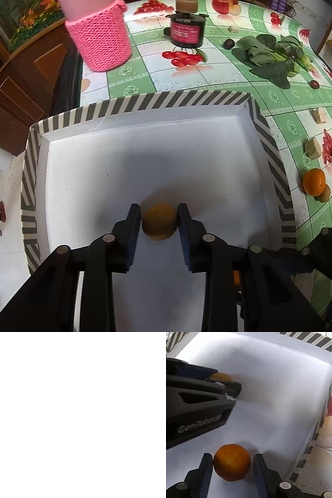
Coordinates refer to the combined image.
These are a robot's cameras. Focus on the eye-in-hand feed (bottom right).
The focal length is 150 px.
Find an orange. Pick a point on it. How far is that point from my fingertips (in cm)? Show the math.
Where the fingertips would meet: at (232, 460), depth ≈ 12.9 cm
Orange: at (232, 462), depth ≈ 11.3 cm
Forward = object depth − fingertip depth = 11.3 − 12.9 = -1.6 cm
Right of the fingertips ≈ 0.0 cm
Down from the fingertips ≈ -0.3 cm
Distance = √(forward² + right² + down²) = √((-1.6)² + 0.0² + (-0.3)²) = 1.6 cm
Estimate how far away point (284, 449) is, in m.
0.129
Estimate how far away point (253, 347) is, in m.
0.182
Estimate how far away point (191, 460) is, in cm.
15.0
